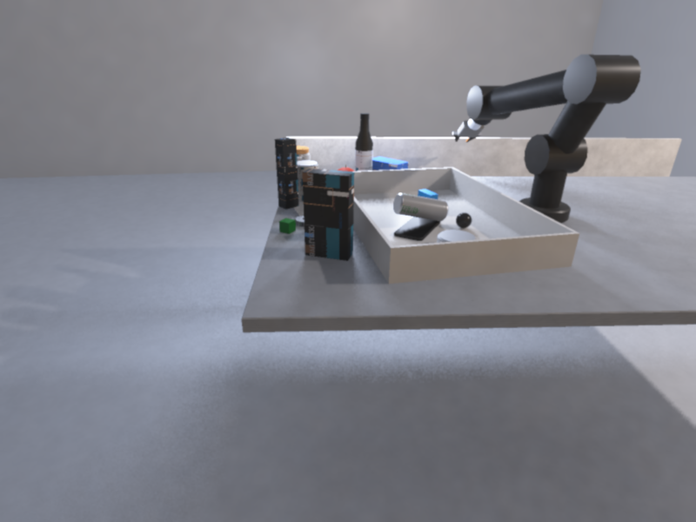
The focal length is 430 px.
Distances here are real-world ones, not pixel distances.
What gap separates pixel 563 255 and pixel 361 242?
0.432m

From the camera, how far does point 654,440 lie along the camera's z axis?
1274 mm

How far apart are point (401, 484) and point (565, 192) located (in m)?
1.038

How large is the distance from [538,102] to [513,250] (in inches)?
19.78

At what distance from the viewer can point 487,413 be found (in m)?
1.365

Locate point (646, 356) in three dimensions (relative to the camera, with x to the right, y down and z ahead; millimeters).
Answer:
(1145, 365, 1642)

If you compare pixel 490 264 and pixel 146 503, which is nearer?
pixel 490 264

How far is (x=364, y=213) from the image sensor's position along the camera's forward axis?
3.169ft

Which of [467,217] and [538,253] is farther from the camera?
[467,217]

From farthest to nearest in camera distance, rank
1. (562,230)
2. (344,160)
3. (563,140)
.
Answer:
(344,160) > (563,140) > (562,230)

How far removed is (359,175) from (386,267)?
58.2 cm

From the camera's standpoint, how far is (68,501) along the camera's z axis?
3.541ft

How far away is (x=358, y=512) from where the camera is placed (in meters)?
1.061

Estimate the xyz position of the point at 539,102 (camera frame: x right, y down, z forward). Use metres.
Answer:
(0.499, -0.413, 1.114)

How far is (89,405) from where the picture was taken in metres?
1.377

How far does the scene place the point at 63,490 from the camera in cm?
110.7

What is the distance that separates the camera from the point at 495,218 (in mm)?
1159
